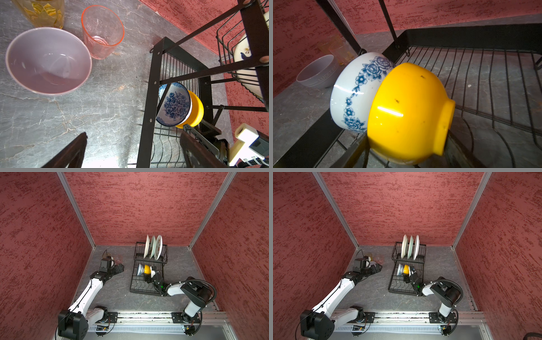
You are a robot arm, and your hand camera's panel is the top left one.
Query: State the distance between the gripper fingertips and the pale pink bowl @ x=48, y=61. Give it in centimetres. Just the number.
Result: 24.0
